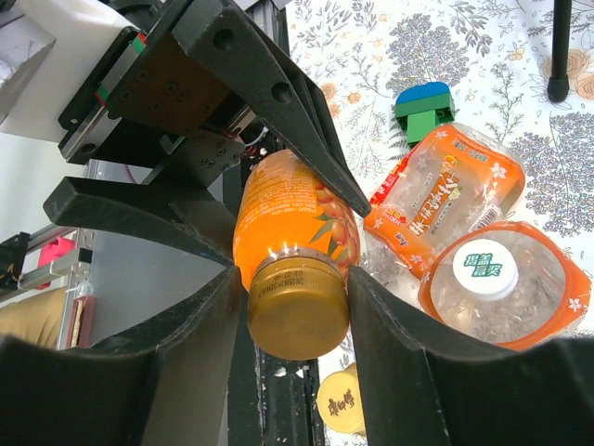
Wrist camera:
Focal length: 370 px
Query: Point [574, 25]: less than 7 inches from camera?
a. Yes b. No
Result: b
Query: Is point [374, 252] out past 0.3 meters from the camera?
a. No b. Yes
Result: b
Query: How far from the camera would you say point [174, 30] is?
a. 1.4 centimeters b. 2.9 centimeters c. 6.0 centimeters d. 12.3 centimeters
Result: d
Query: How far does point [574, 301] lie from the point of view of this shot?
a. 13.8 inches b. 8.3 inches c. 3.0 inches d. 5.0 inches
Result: b
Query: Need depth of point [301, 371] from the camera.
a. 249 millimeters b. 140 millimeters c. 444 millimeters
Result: c
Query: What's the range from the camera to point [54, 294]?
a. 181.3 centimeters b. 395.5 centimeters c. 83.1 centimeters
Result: c
